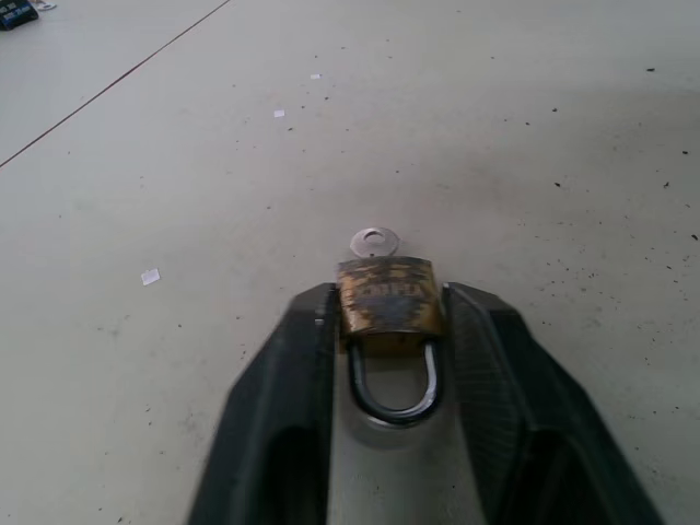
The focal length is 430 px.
* **closer: the silvery shackle @ <399, 406> or the key @ <374, 242>:** the silvery shackle
* **distance from camera to pixel <660, 82>:** 17.0 centimetres
* **the silvery shackle @ <399, 406> → the key @ <374, 242> length:** 4.9 centimetres
* **the brass padlock @ <391, 296> camera distance:** 9.4 centimetres
